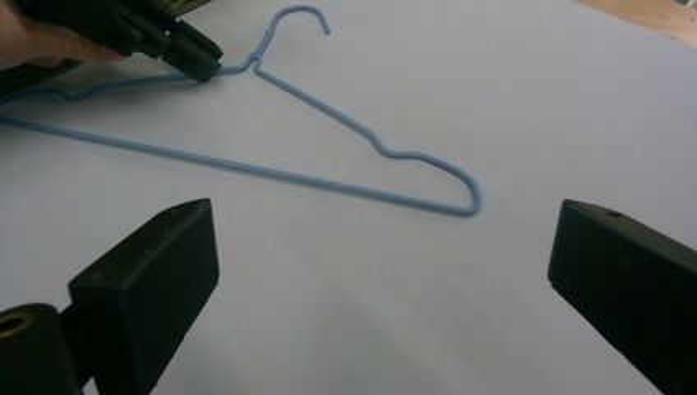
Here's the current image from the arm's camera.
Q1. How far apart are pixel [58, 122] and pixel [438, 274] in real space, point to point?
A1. Approx. 12.3in

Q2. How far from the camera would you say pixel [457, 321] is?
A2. Approx. 7.5in

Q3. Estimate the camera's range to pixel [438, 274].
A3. Approx. 8.0in

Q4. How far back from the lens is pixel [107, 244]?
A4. Approx. 8.9in

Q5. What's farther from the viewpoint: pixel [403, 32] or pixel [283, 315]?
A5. Pixel [403, 32]

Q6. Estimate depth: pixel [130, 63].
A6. Approx. 12.6in

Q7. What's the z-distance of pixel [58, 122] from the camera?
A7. Approx. 11.2in

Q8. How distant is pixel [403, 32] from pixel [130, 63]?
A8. Approx. 9.8in

